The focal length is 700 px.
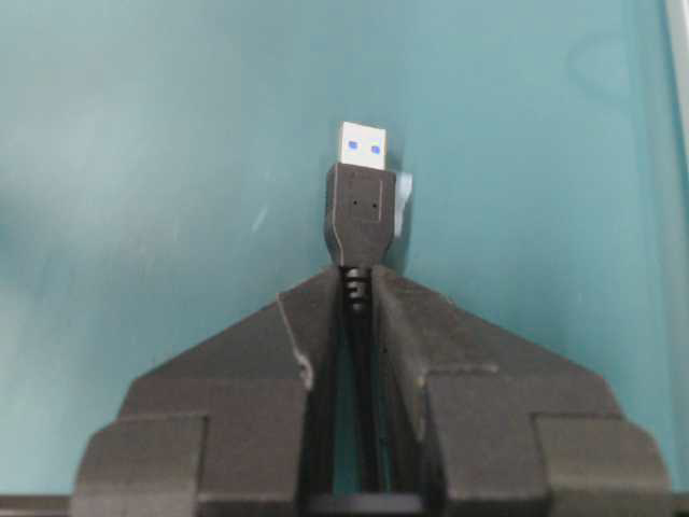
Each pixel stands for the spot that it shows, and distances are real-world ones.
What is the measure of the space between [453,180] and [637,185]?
4.6cm

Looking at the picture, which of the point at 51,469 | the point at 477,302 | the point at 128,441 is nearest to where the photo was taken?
the point at 128,441

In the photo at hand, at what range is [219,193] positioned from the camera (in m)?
0.160

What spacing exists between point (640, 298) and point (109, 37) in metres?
0.141

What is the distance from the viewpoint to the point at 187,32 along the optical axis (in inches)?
6.78

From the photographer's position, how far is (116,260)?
0.153 metres

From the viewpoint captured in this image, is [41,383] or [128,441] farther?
[41,383]

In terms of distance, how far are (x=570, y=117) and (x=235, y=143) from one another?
8.4 cm

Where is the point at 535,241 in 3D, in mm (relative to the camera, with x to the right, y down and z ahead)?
(46, -6, 165)

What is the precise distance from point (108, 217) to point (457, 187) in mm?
81

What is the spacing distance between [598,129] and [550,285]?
4.4cm

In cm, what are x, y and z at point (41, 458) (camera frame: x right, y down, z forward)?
(-6.0, 3.8, 13.9)

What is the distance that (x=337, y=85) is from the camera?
0.563 feet

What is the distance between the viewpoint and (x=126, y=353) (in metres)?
0.147

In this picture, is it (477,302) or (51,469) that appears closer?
(51,469)

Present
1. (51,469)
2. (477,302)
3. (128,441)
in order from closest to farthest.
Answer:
(128,441), (51,469), (477,302)

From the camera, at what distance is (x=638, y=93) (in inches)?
7.03

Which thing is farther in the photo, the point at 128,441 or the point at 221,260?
the point at 221,260

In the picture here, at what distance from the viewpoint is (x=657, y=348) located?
0.522 ft

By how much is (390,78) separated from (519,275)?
2.29 inches

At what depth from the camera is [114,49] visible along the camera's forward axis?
0.170 meters

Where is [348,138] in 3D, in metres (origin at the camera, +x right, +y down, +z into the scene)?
(0.002, -0.032, 0.172)

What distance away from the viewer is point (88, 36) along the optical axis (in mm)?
170
